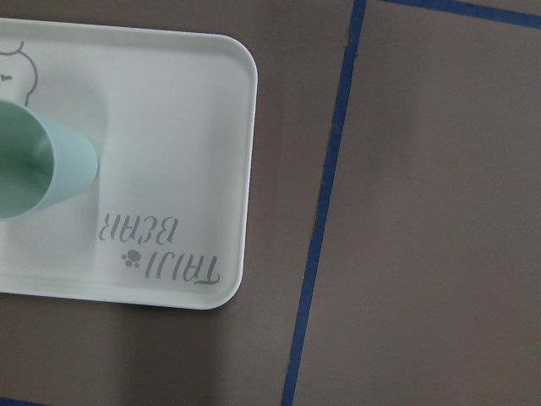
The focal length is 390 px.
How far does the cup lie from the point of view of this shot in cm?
Around 32.3 centimeters.
